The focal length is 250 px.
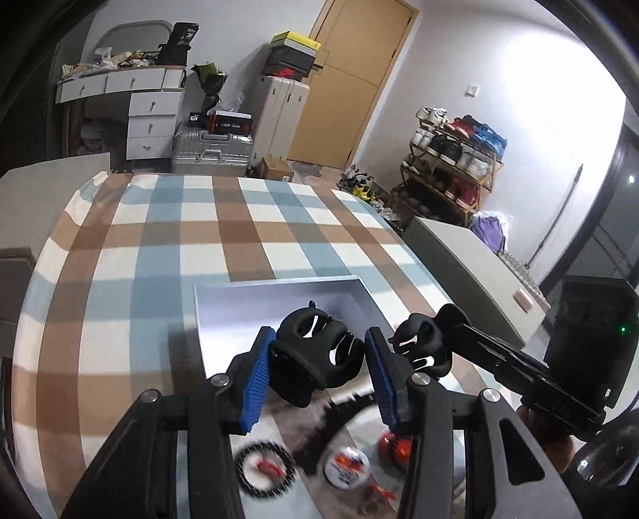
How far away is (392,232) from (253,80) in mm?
1825

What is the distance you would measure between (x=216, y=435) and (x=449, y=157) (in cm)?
167.2

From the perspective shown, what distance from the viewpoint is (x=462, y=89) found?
1.281 m

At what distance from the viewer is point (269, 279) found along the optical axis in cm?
32.5

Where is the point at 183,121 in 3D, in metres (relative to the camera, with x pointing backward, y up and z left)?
(-1.167, 0.963, 0.873)

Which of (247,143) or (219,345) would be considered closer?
(219,345)

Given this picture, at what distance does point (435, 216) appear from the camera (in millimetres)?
1520

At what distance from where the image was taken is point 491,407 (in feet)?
0.189

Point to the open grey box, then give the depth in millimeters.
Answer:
(240, 319), 243 millimeters

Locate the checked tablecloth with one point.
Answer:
(200,239)

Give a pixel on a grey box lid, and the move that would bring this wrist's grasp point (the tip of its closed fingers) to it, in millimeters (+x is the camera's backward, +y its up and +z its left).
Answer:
(467, 271), offset (-341, 38, -325)

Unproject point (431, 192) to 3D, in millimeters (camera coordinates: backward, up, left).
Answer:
(-1574, 582, -799)

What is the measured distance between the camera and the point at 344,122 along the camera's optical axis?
2.076 meters

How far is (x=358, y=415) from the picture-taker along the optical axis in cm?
21.7

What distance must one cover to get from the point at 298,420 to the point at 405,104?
8.171ft

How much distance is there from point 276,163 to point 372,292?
140.5 cm

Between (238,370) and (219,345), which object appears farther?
(219,345)

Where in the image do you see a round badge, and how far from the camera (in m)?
(346,467), 0.169 m

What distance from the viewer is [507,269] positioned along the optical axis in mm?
630

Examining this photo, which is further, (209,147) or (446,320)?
(209,147)

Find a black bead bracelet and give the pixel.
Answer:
(264, 467)

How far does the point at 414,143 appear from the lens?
1472mm
